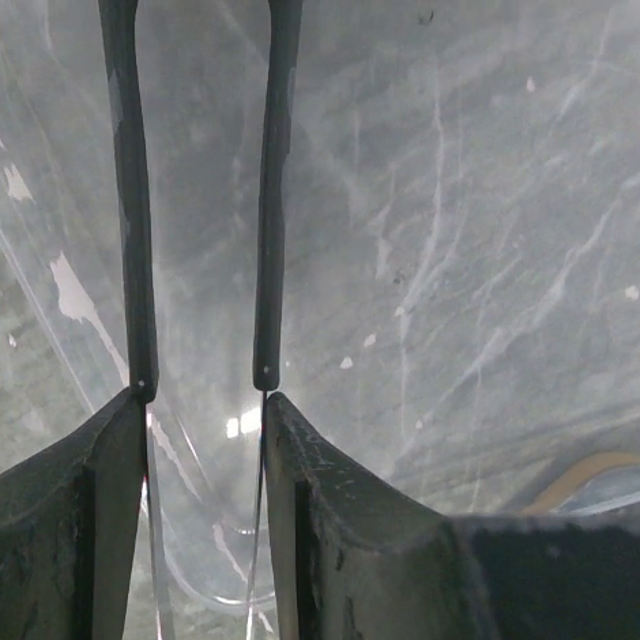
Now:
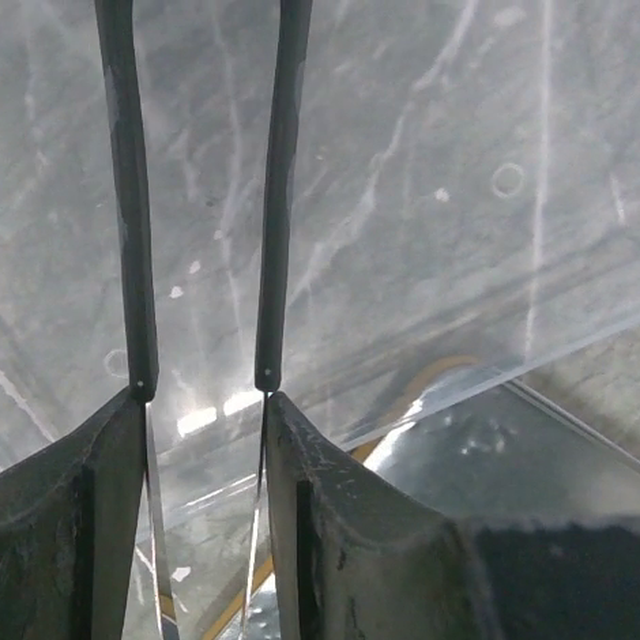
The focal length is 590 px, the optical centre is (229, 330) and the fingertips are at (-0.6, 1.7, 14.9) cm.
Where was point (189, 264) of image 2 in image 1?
[365, 337]
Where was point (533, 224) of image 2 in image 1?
out of view
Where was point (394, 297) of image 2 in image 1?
[563, 388]
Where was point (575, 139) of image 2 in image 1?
out of view
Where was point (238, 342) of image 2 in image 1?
[399, 416]
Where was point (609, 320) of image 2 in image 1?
out of view
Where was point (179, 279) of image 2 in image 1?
[351, 351]
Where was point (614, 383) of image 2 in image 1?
out of view
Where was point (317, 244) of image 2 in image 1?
[496, 329]
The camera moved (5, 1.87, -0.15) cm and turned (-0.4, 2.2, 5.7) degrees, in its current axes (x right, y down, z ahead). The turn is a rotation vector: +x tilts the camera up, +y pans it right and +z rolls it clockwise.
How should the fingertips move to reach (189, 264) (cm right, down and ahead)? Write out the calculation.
Same point in image 1: (365, 337)
Lens distortion: small
Without the rotation = (365, 337) rotated by (0.4, -2.2, -5.7) degrees = (341, 321)
Shift in x = 341 - 189 = 152 px
Pixels from centre = 341 - 229 = 112 px
Depth = (focal length * move right - pixels from centre * move ahead) / shift = (590 * 5 - 112 * (-0.15)) / 152 = (2950 - (-16.8)) / 152 = 2966.8 / 152 = 19.5 cm
Right of the camera = (x - centre x) * depth / focal length = (189 - 229) * 19.5 / 590 = -1.3 cm
Down from the camera = (y - centre y) * depth / focal length = (264 - 330) * 19.5 / 590 = -2.2 cm
Offset = (right, down, depth) - fingertips = (-1.3, -2.2, 19.5) - (-0.6, 1.7, 14.9) = (-0.7, -3.9, 4.6) cm
Between the fingers? no
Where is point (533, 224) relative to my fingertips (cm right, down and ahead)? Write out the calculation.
Same point in image 1: out of view, so can't triangulate
Estimated depth ~ 19.8 cm
Right of the camera = (x - centre x) * depth / focal length = (533 - 229) * 19.8 / 590 = 10.2 cm
Down from the camera = (y - centre y) * depth / focal length = (224 - 330) * 19.8 / 590 = -3.6 cm
Offset = (right, down, depth) - fingertips = (10.2, -3.6, 19.8) - (-0.6, 1.7, 14.9) = (10.8, -5.3, 4.9) cm
Between the fingers? no
